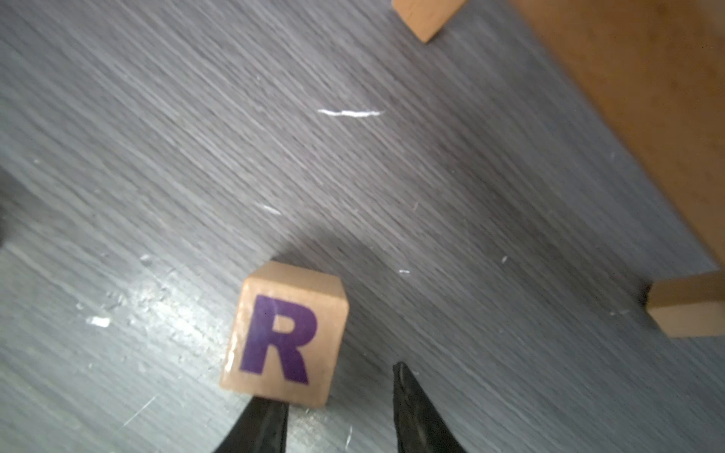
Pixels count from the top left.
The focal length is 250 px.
1. Estimate how far from the lens the spot at (477, 302) is.
About 10.2 centimetres.
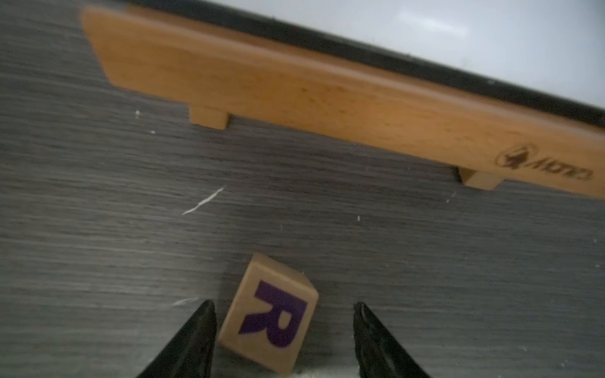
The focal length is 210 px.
2. Estimate how far from the lens the spot at (64, 311) is.
About 9.7 centimetres.
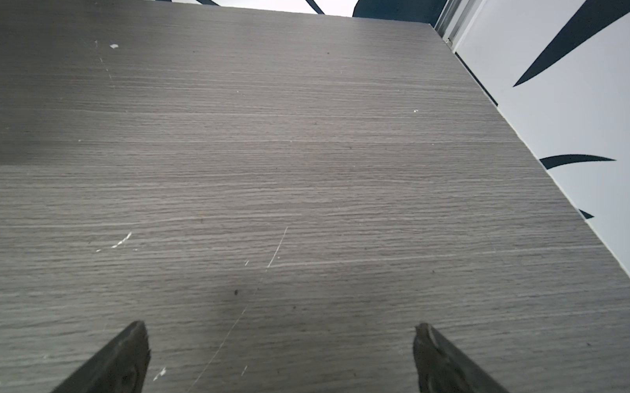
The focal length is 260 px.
3. Estimate how far from the lens the spot at (217, 202) is.
About 17.4 centimetres.
